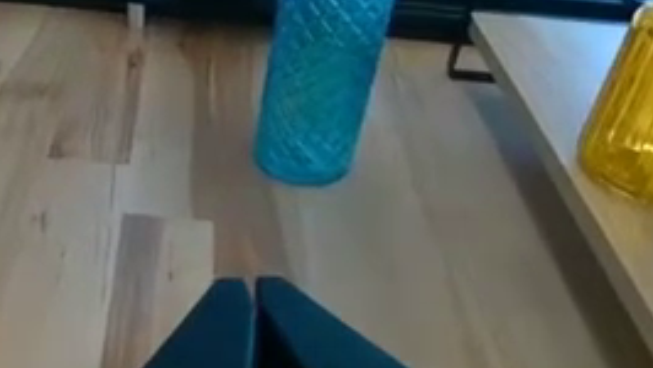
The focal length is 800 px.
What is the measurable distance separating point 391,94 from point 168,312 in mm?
244

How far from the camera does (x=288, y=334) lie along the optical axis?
85 mm

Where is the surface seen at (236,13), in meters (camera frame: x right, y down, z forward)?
(-0.063, -0.118, 0.547)

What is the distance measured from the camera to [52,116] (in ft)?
1.414

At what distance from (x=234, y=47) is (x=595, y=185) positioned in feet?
0.818

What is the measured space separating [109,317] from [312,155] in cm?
14.2

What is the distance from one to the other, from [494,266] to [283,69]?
139 millimetres

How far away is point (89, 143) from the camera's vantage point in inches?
16.40

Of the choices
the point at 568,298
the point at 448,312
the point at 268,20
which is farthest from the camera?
the point at 268,20

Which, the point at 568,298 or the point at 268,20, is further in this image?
the point at 268,20

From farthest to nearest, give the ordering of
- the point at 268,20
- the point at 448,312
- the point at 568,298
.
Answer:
the point at 268,20
the point at 568,298
the point at 448,312

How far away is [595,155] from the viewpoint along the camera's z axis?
0.396m

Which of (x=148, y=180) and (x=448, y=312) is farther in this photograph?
(x=148, y=180)

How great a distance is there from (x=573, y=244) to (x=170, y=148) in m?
0.213

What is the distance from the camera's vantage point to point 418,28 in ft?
1.930

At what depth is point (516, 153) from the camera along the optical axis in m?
0.491

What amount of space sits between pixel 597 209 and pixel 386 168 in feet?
0.382

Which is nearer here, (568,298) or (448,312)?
(448,312)

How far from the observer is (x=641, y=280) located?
1.121ft

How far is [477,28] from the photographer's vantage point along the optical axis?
519 mm

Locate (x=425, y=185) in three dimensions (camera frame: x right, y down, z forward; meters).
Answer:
(0.051, 0.000, 0.448)

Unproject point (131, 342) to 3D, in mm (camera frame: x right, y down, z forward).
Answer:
(-79, 64, 315)

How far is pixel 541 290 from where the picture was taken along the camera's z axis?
0.395 m
